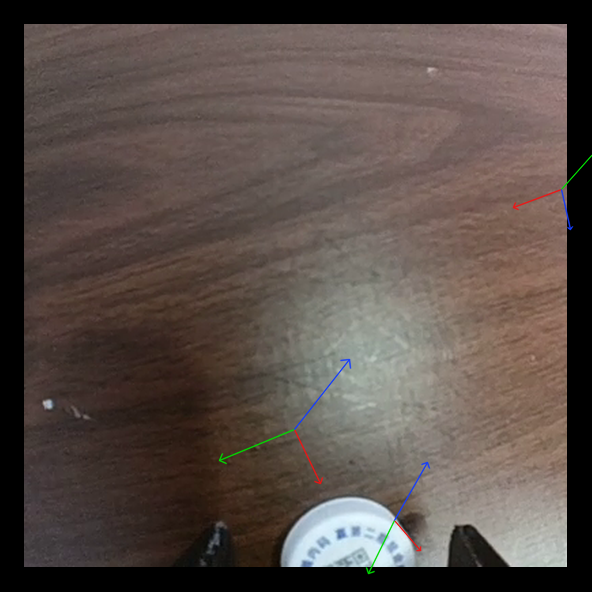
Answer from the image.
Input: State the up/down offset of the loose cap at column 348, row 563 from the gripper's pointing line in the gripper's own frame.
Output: Move 0.4 centimetres down.
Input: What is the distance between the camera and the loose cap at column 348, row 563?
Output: Maybe 9.3 centimetres.
